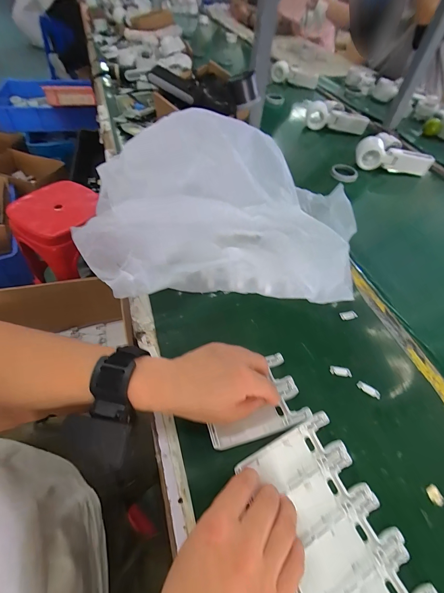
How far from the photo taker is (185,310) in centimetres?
37.9

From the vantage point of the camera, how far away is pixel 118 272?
0.345m

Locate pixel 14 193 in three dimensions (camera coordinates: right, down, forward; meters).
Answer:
(-1.114, -0.552, 1.531)

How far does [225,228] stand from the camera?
430 mm

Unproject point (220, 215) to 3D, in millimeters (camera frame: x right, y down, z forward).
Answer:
(-2, -122, 430)

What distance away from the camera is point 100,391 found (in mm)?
252

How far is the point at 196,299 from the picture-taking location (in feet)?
1.284

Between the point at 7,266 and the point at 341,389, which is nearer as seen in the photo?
the point at 341,389

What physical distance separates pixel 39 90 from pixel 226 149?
6.641ft

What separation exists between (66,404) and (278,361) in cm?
22.5

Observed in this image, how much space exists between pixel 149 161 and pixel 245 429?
14.87 inches

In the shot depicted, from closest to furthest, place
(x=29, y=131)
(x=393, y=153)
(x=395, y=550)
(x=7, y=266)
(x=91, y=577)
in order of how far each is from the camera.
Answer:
(x=395, y=550) < (x=91, y=577) < (x=393, y=153) < (x=7, y=266) < (x=29, y=131)

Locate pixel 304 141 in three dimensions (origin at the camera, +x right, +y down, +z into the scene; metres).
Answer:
(0.262, -0.489, 0.901)

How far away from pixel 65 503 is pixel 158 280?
258 mm

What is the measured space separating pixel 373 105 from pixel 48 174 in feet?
5.700

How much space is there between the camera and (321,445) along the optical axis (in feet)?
0.908

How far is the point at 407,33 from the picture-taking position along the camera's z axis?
3.508ft

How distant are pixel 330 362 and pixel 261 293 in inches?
4.86

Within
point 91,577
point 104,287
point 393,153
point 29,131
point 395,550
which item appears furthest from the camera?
point 29,131

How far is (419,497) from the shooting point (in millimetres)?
274

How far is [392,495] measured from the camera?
272 millimetres

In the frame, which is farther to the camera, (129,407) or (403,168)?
(403,168)

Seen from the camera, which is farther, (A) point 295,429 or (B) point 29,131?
(B) point 29,131
